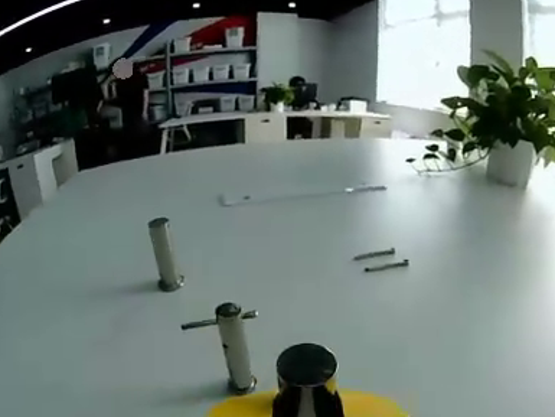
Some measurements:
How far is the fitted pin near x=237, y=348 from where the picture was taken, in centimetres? 14.5
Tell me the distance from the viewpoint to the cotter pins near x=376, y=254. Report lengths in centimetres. 31.2
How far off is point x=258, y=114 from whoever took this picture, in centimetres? 288.0
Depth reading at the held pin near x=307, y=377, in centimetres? 8.5
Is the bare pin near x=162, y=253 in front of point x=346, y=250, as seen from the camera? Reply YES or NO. YES.
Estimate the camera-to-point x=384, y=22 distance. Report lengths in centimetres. 363.4
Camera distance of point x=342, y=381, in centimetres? 16.5
